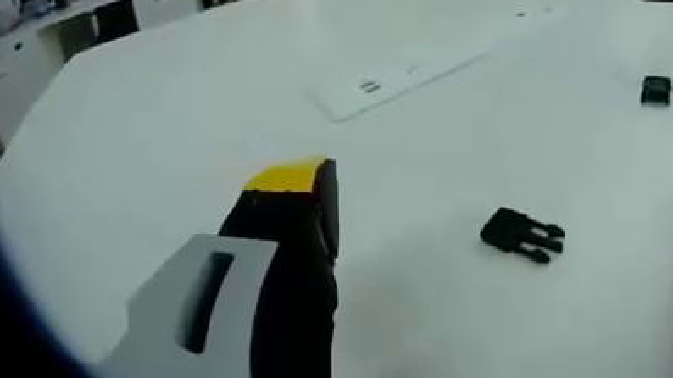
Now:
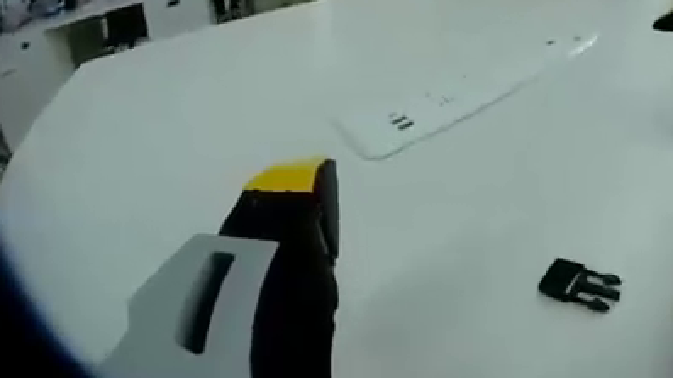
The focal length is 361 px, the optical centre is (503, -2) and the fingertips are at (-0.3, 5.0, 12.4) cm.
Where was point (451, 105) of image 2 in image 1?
[420, 71]
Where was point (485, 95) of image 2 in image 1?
[454, 61]
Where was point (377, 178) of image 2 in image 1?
[343, 140]
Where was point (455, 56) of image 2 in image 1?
[428, 29]
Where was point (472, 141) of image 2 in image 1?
[435, 102]
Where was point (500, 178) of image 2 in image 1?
[458, 135]
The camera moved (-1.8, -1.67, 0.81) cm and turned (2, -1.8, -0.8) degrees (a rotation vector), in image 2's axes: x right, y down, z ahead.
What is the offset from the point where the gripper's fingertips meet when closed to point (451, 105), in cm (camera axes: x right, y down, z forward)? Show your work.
Match in image 1: (420, 71)
Lens distortion: too large to triangulate
Depth by eye: about 28.3 cm
Right of the camera: about -4.3 cm
Down from the camera: about 8.8 cm
Offset = (right, down, depth) - fingertips = (-4.3, 8.8, 28.3) - (-0.3, 5.0, 12.4) = (-4.0, 3.8, 15.9) cm
Between the fingers? no
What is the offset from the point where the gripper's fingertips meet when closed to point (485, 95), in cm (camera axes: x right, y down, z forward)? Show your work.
Match in image 1: (454, 61)
Lens distortion: small
With the camera's turn undone = (454, 61) rotated by (-2, 1.8, 0.8) degrees = (464, 73)
Disparity in y = 73 - 95 = -22 px
Pixels from centre = 73 - (-2) = 75 px
Depth = (focal length * move down - pixels from centre * move ahead) / disparity = (361 * (-1.67) - 75 * 0.81) / (-22) = (-602.87 - 60.75) / (-22) = -663.62 / (-22) = 30.2 cm
Right of the camera: about -1.6 cm
Down from the camera: about 8.4 cm
Offset = (right, down, depth) - fingertips = (-1.6, 8.4, 30.2) - (-0.3, 5.0, 12.4) = (-1.3, 3.4, 17.8) cm
Between the fingers? no
